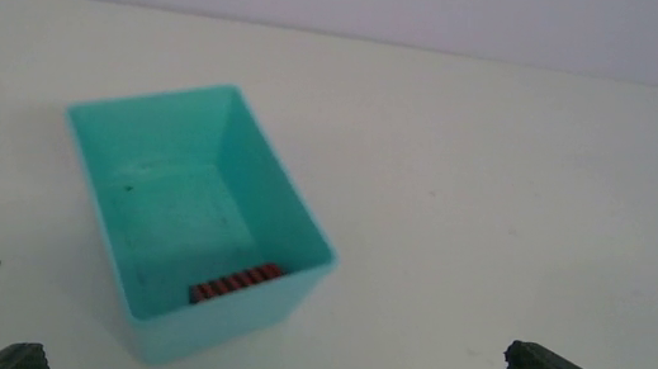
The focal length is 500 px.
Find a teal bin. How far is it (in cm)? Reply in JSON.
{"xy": [198, 203], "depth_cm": 34.0}
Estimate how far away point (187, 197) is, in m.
0.342
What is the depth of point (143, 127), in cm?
31.2
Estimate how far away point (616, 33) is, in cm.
52.7
